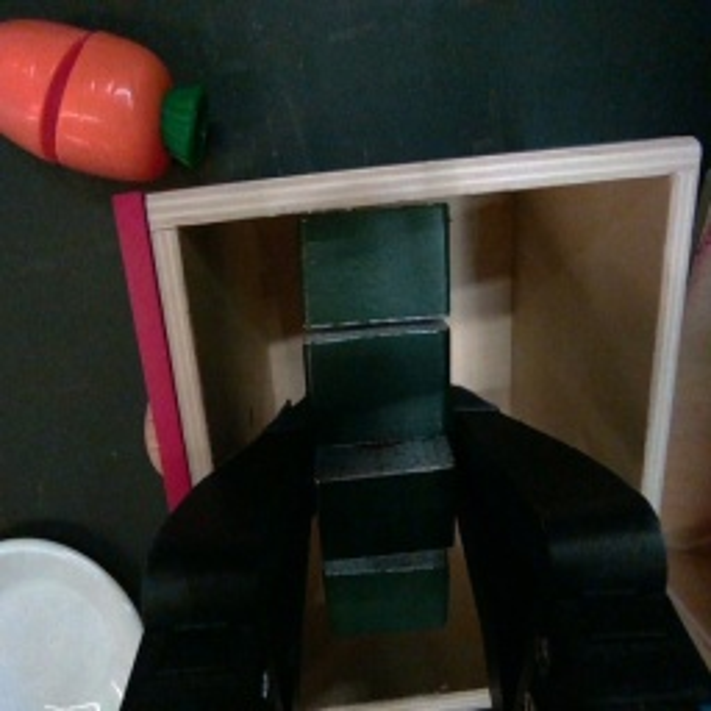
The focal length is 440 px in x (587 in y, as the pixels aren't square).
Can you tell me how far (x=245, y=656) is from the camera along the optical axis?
6.8 cm

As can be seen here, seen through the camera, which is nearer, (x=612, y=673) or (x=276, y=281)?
(x=612, y=673)

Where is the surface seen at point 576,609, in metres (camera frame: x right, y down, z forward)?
(0.036, 0.031, 0.071)

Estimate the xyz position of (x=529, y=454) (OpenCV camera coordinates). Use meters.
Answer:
(0.037, 0.016, 0.093)

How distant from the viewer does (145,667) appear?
0.07 m

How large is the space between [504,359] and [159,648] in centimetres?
16.4

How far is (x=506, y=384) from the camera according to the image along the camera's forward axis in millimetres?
198

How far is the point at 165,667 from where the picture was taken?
67 mm

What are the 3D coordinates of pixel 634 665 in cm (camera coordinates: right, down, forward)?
(4.2, 3.5, 6.5)

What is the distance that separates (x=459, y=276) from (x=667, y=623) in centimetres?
13.3

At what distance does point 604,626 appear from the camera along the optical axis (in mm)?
69

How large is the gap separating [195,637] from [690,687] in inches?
2.94

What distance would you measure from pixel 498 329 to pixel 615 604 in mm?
130

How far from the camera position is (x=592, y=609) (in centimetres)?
7.1

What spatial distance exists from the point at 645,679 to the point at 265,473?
0.07 metres

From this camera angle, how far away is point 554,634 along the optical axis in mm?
73

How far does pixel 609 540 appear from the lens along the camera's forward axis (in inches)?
2.82

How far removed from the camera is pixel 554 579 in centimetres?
7.2

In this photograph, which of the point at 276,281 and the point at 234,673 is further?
the point at 276,281
